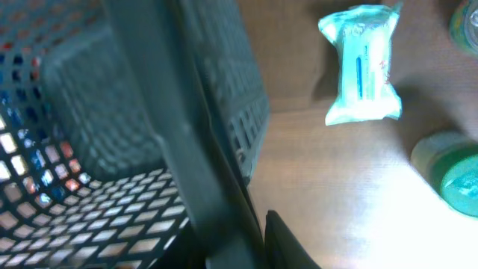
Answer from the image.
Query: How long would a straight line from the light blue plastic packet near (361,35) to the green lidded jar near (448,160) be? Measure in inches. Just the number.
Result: 5.9
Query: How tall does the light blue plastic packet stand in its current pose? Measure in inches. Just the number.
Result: 1.5
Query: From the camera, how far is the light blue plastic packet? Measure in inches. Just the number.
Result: 9.9
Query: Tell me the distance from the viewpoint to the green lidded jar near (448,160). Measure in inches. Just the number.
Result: 9.0
